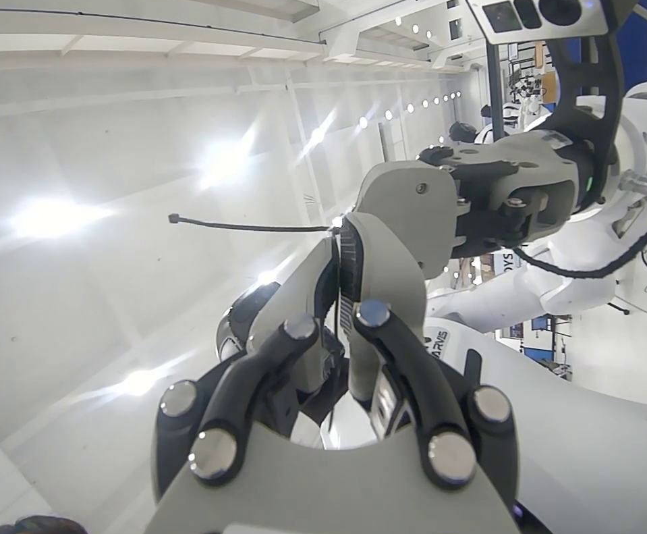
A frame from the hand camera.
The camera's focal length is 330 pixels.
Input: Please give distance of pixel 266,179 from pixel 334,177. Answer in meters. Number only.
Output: 1.37
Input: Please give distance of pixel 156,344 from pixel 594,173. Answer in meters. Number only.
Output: 4.57
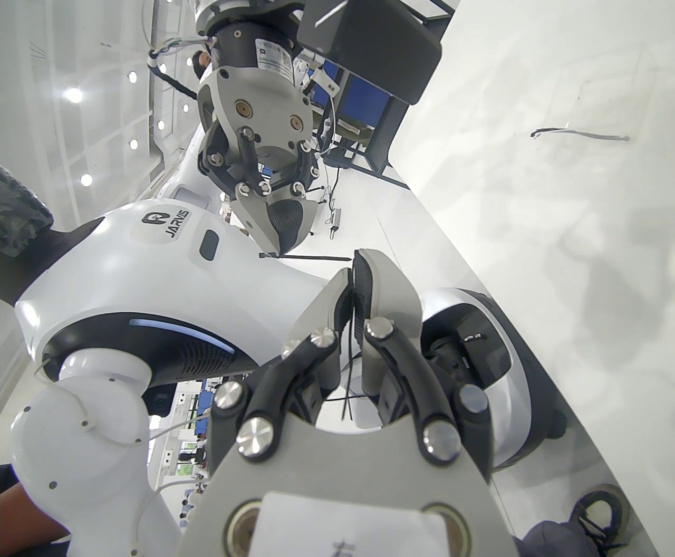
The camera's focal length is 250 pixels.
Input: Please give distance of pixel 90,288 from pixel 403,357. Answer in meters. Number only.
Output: 0.38
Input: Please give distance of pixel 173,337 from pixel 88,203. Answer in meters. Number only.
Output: 5.17
